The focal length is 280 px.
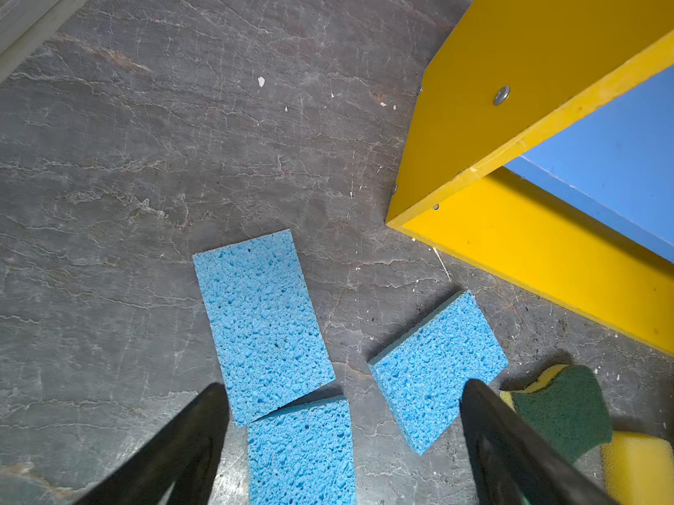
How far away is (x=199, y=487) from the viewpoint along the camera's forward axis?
0.084m

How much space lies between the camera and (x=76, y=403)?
0.630 feet

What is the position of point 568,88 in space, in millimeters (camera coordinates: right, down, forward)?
(99, -66, 115)

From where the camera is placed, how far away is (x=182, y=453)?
2.92 inches

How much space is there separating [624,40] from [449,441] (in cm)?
28.0

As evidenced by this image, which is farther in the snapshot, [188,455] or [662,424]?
[662,424]

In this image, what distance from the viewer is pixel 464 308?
10.56 inches

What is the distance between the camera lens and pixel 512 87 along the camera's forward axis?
0.500 ft

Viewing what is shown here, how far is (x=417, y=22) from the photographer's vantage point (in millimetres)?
348

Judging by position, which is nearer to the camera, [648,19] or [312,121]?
[648,19]

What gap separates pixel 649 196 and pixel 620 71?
12.8cm

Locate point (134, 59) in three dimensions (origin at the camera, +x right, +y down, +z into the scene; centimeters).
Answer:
(-17.3, -15.6, 24.3)

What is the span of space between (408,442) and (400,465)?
1.8 cm

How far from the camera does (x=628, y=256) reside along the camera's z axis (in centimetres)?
35.9

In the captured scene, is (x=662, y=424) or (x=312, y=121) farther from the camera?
(x=662, y=424)

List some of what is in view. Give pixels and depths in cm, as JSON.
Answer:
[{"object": "overlapping blue sponges", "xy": [262, 323], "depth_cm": 21.8}]

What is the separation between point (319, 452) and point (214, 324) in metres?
0.117

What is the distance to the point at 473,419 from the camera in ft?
0.291
